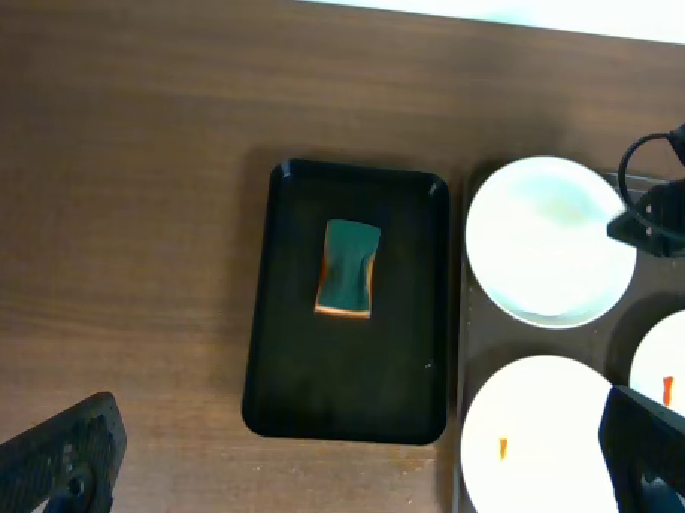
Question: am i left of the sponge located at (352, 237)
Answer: no

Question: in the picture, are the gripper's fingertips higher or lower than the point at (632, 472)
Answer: higher

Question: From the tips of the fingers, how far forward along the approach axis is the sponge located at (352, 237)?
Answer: ~15.2 inches

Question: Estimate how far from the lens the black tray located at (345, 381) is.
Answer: ~19.0 inches

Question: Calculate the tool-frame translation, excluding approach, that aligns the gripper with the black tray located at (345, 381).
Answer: left: 0.9 inches, then down: 10.3 inches

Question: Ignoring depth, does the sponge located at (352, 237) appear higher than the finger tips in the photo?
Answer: yes

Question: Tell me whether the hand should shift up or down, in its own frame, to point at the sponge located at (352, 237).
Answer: down

